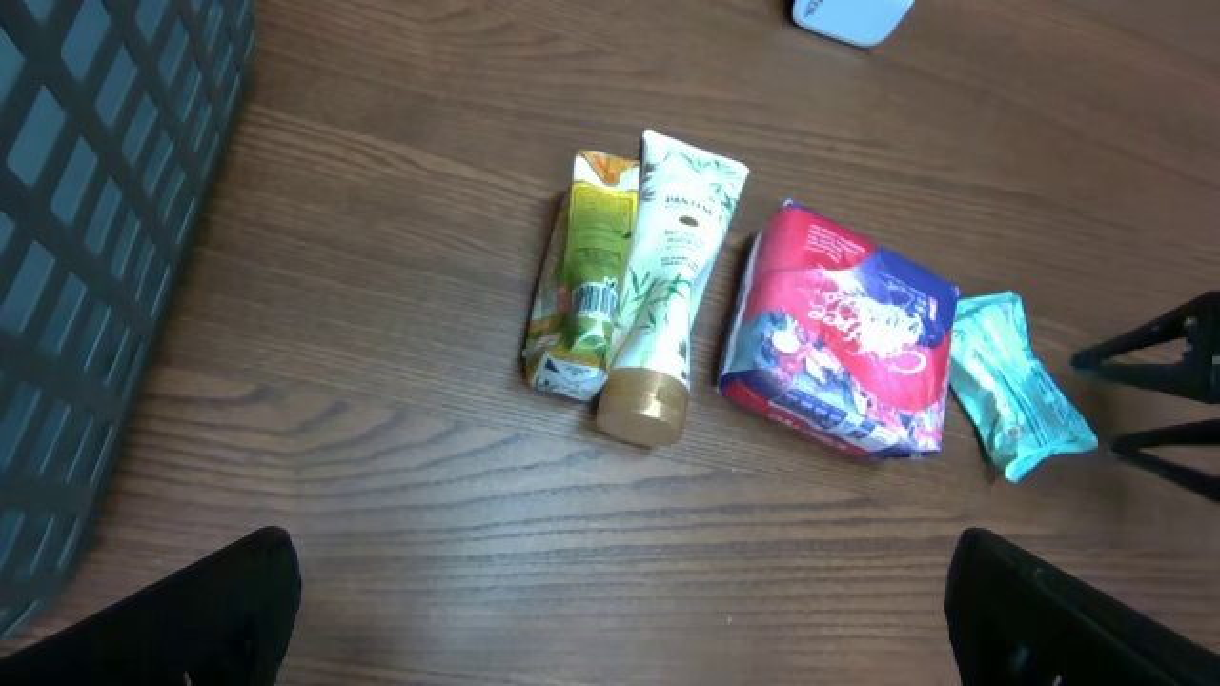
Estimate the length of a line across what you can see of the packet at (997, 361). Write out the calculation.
Physical size ≈ 11.8 cm
Opposite edges: (964, 299), (1047, 456)
Size in pixels = √((1047 - 964)² + (456 - 299)²) = 178 px
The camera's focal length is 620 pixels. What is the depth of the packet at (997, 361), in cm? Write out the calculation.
Distance from the camera = focal length · physical size / size in pixels = 620 · 11.8 / 178 = 41.1 cm
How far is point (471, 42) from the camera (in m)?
0.416
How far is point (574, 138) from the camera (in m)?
0.415
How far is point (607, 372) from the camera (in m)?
0.314
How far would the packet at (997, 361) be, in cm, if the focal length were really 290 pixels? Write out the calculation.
Distance from the camera = focal length · physical size / size in pixels = 290 · 11.8 / 178 = 19.2 cm
